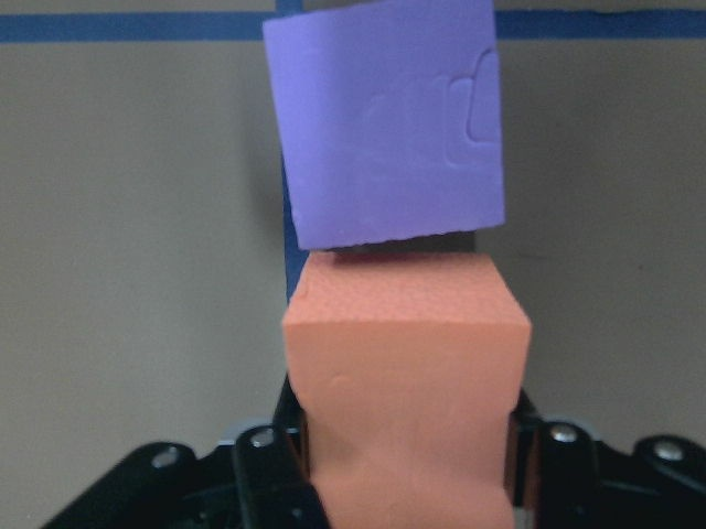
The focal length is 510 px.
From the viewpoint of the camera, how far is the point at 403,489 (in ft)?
0.418

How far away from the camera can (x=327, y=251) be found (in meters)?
0.156

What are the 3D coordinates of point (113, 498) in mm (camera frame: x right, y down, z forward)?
(-44, 42, 93)

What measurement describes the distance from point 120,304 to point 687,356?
22.9 cm

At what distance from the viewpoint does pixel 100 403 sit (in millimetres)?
222

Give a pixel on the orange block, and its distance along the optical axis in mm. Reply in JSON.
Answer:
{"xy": [409, 352], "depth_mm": 118}

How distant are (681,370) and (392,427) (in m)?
0.144

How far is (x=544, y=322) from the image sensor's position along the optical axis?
0.656ft

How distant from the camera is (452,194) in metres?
0.131

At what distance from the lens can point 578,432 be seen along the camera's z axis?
0.107 meters

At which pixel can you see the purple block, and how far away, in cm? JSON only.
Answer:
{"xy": [385, 122], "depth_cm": 12.7}

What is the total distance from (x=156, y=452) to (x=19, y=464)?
0.176 meters

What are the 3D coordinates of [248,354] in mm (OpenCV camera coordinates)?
(-45, 37, 213)

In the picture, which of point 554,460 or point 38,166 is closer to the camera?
point 554,460

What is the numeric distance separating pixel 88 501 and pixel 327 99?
0.100 metres

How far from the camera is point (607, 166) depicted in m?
0.185

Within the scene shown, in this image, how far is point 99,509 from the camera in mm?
91

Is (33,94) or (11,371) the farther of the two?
(11,371)

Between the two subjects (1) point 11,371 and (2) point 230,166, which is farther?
(1) point 11,371
